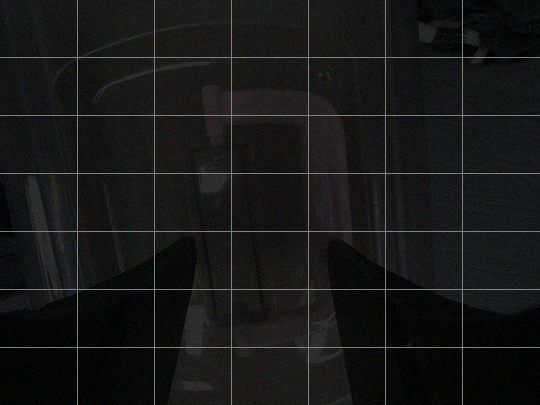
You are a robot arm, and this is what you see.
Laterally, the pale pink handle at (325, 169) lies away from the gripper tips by 3 centimetres right.
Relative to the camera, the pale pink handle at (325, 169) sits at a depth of 14 centimetres.
